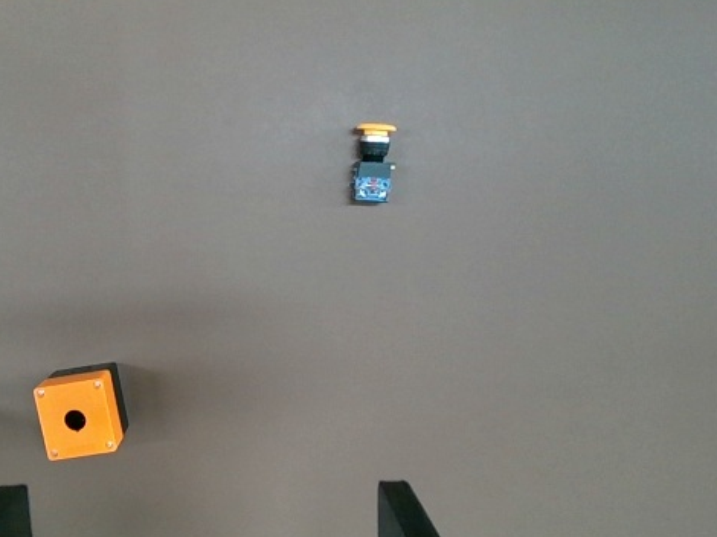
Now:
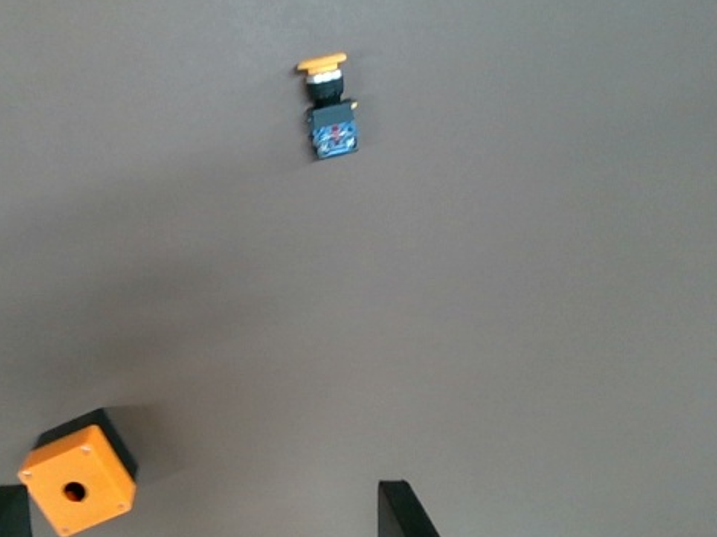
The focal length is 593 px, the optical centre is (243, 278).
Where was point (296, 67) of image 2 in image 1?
[355, 127]
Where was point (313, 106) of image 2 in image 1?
[361, 160]
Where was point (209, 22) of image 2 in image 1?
[299, 77]
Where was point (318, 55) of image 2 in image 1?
[374, 122]
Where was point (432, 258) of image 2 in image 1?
[424, 310]
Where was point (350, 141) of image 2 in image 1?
[382, 193]
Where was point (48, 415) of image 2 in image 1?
[68, 355]
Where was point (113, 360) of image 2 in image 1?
[139, 322]
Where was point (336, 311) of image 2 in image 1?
[335, 333]
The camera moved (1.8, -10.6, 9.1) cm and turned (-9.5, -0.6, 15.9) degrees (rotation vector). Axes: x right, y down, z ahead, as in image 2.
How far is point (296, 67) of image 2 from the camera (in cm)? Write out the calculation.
Match in image 1: (355, 127)
Lens distortion: small
Corrected for the turn = (355, 127) rotated by (9.5, 0.6, -15.9) degrees = (306, -11)
Parallax in y = -11 - 67 = -78 px
Pixels from centre = -11 - 278 = -289 px
Depth = (focal length * move down - pixels from centre * move ahead) / parallax = (593 * (-10.6) - (-289) * 9.1) / (-78) = (-6285.8 - (-2629.9)) / (-78) = -3655.9 / (-78) = 46.9 cm
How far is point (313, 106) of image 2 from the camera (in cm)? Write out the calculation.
Match in image 1: (361, 160)
Lens distortion: small
Corrected for the turn = (361, 160) rotated by (9.5, 0.6, -15.9) degrees = (321, 23)
Parallax in y = 23 - 106 = -83 px
Pixels from centre = 23 - 278 = -255 px
Depth = (focal length * move down - pixels from centre * move ahead) / parallax = (593 * (-10.6) - (-255) * 9.1) / (-83) = (-6285.8 - (-2320.5)) / (-83) = -3965.3 / (-83) = 47.8 cm
